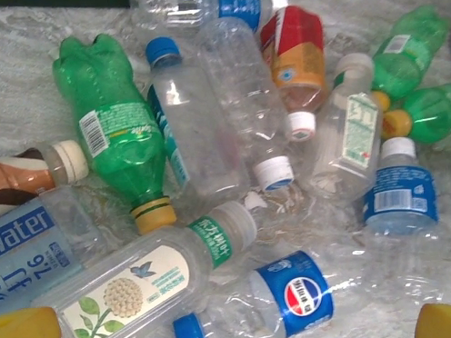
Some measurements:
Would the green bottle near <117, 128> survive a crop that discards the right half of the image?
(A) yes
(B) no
A
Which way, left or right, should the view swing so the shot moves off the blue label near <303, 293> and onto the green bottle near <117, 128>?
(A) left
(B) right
A
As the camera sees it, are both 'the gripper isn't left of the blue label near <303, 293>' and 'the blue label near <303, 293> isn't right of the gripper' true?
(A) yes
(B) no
B
